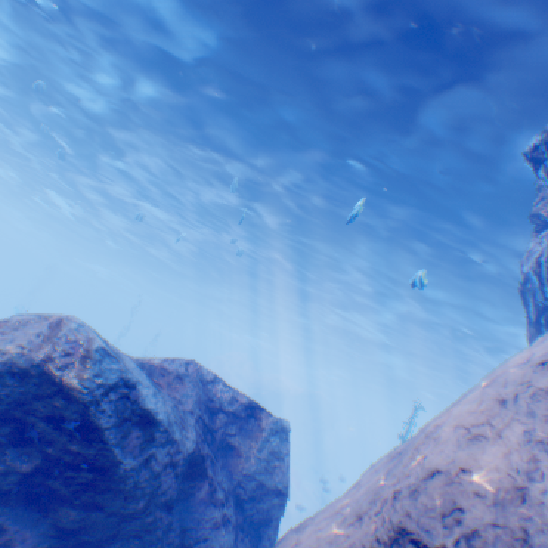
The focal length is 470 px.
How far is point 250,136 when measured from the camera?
14762 mm

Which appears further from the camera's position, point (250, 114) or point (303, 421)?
point (303, 421)

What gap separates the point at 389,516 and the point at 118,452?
3.20 metres

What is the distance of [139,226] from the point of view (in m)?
32.1

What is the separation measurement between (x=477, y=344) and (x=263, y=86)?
60.6ft

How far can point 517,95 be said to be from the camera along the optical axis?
9.35 metres

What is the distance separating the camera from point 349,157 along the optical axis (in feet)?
44.9

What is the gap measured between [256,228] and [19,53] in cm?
1231

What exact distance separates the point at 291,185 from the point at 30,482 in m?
12.8

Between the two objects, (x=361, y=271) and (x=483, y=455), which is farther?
(x=361, y=271)

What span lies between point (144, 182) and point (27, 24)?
10.2 m

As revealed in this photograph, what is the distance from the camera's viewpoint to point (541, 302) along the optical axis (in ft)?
29.8

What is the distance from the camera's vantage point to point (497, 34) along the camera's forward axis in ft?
27.0

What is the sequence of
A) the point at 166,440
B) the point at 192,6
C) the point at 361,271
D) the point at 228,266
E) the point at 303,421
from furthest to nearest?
1. the point at 303,421
2. the point at 228,266
3. the point at 361,271
4. the point at 192,6
5. the point at 166,440

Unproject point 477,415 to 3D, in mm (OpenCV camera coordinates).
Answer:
(2546, 1738, 6591)

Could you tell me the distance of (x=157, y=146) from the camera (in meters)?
18.4

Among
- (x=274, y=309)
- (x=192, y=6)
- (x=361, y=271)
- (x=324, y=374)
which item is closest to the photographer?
(x=192, y=6)

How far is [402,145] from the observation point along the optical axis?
12224 mm

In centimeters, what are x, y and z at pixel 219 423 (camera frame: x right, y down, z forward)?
(-97, 246, 834)

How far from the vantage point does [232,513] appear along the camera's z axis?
7708 mm

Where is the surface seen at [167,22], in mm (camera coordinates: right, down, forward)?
(-2702, -6384, 11063)

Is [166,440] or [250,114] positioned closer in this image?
[166,440]

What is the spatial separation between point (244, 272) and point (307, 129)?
19.0 meters
